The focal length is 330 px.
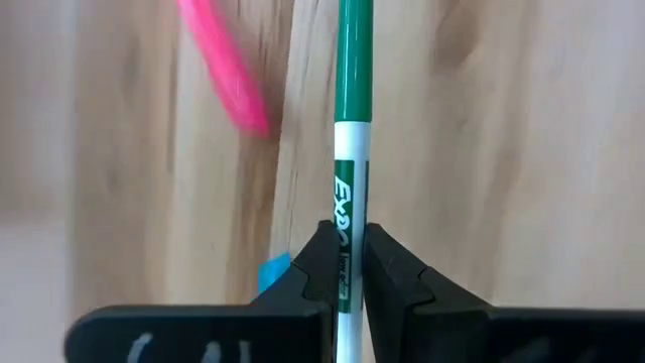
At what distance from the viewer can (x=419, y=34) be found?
126 millimetres

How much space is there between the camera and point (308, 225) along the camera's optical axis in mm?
136

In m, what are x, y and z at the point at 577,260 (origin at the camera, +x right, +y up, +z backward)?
(0.108, -0.032, -0.138)

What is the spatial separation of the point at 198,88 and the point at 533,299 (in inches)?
6.56

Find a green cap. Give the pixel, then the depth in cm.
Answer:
(352, 115), 8.9 cm

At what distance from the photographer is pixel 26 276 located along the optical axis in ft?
0.455

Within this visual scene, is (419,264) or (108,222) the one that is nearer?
(419,264)

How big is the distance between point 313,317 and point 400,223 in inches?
4.18

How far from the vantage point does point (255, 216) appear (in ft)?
0.444

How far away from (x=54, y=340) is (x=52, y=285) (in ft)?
0.083

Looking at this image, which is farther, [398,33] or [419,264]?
[398,33]

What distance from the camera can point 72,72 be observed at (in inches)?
5.01

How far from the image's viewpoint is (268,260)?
0.138 meters

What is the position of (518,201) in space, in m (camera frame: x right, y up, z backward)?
(0.080, -0.007, -0.134)

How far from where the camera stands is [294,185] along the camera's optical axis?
13.4 centimetres

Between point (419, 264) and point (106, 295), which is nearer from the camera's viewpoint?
point (419, 264)

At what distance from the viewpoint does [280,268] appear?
13.8 cm

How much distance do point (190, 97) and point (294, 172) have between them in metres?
0.051
